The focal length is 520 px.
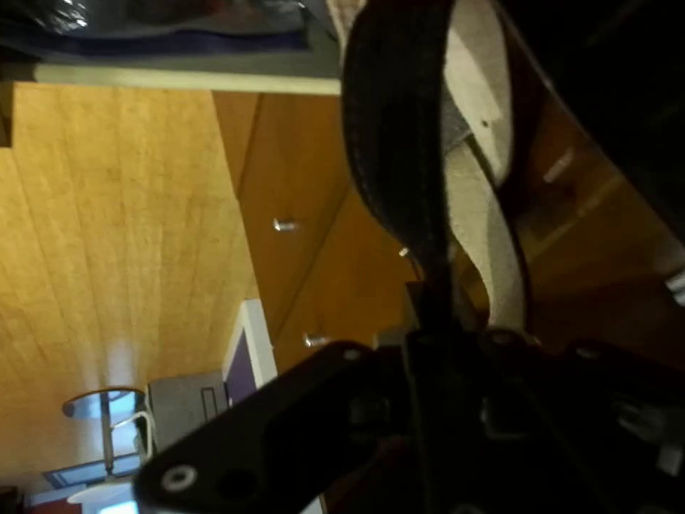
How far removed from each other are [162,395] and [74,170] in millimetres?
2174

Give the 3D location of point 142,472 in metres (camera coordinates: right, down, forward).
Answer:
(-0.032, 0.035, 0.084)

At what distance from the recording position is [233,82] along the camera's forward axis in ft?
1.000

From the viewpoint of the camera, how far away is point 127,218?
196.7 cm

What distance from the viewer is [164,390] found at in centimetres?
348.5

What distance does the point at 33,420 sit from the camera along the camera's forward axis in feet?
11.538

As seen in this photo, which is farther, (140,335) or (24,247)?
(140,335)

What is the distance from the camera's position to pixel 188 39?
283 millimetres

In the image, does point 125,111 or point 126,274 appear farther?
point 126,274

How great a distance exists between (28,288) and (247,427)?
7.969 feet

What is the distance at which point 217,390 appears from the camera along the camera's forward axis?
3589 millimetres

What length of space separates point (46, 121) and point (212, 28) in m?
1.450

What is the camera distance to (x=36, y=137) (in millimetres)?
1521

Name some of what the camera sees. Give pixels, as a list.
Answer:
- dark belt [393, 135]

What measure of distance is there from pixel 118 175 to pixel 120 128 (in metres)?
0.215

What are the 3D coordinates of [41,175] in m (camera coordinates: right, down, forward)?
(-0.950, -0.257, 1.650)

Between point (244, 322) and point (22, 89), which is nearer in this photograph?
point (22, 89)

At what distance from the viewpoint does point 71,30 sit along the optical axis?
9.90 inches
